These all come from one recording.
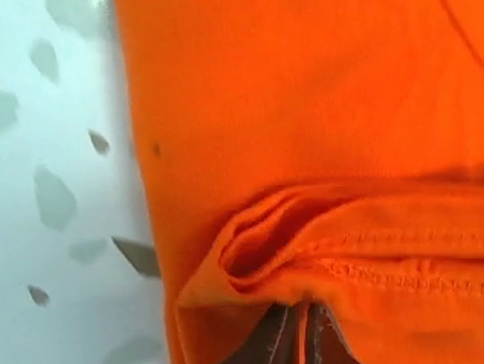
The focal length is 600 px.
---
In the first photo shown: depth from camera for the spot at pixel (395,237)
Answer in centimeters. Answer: about 14.6 centimeters
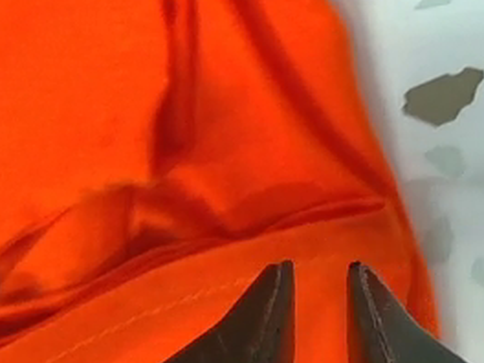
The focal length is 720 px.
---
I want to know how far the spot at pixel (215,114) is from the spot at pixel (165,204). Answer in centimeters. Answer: about 2.8 centimeters
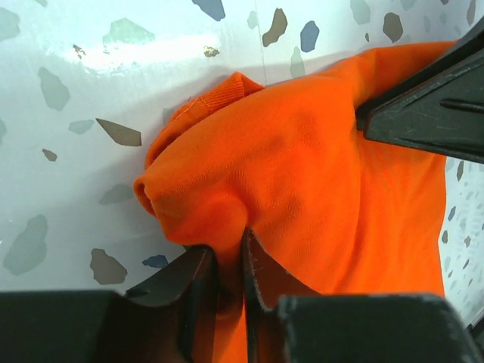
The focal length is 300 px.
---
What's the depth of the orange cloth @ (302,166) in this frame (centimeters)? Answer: about 14.4 centimeters
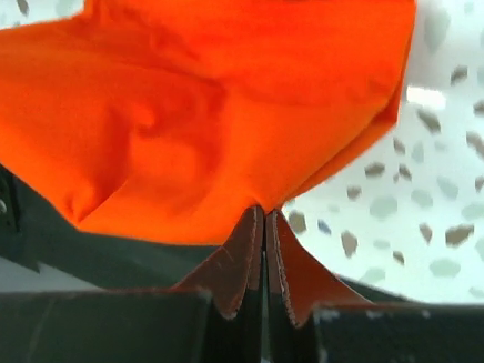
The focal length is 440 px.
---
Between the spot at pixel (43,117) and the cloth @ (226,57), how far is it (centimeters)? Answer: about 11.4 centimeters
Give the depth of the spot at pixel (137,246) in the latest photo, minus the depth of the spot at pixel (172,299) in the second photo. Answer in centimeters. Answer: 22.1 centimeters
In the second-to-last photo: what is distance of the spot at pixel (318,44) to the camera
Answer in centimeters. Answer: about 15.6 centimeters
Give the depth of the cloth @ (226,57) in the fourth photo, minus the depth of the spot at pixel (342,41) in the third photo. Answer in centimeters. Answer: 10.1 centimeters
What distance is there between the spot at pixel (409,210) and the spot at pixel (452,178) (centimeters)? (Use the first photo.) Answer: about 1.7 centimeters
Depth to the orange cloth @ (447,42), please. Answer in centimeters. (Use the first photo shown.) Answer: about 14.2 centimeters
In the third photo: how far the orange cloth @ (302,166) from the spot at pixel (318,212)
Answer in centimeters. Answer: about 3.0 centimeters
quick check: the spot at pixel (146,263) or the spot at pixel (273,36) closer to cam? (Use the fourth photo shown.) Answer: the spot at pixel (273,36)
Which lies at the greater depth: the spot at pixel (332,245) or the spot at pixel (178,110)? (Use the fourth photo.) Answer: the spot at pixel (332,245)
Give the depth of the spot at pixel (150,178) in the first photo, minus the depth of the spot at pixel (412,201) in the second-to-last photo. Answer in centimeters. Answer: -7.5 centimeters
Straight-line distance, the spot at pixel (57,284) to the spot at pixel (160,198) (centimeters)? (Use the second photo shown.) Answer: about 3.6 centimeters
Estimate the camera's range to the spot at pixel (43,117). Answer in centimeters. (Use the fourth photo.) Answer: about 20.2 centimeters
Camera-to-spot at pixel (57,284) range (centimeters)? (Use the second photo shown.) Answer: about 19.2 centimeters
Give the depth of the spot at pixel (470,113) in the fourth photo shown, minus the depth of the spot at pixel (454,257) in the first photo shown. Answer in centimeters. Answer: 8.8 centimeters
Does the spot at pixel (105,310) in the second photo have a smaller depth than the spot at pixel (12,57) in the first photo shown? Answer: no
